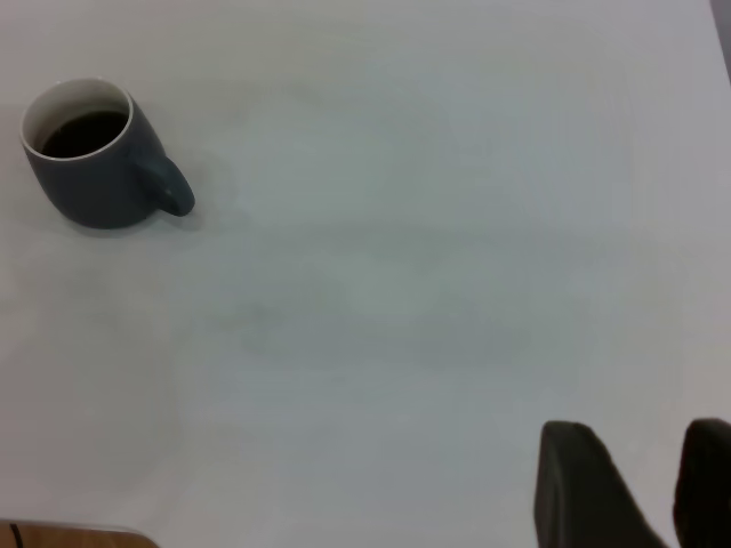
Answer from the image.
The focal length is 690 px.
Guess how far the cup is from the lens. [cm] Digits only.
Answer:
50.6
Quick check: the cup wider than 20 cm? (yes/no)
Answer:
no
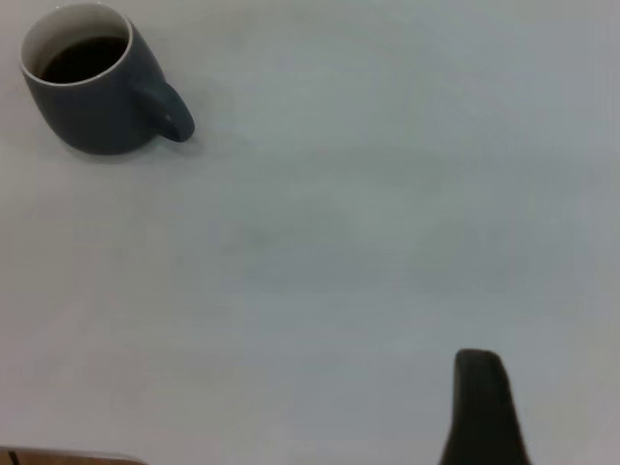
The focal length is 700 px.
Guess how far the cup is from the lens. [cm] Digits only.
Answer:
51.4
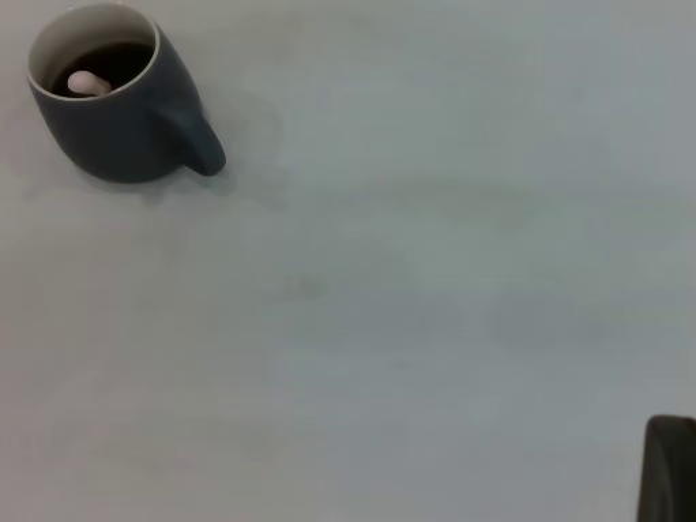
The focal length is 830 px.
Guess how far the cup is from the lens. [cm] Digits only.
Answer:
51.6
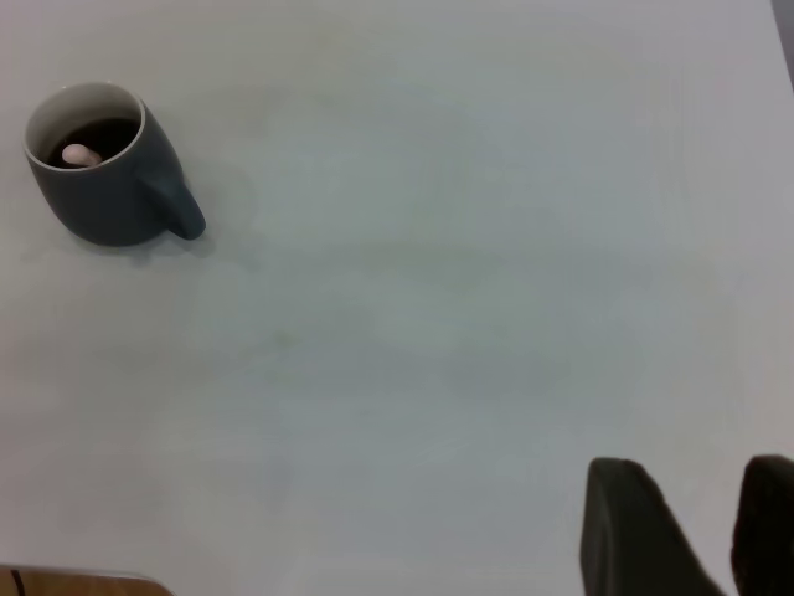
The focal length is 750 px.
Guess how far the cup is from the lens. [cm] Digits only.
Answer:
51.6
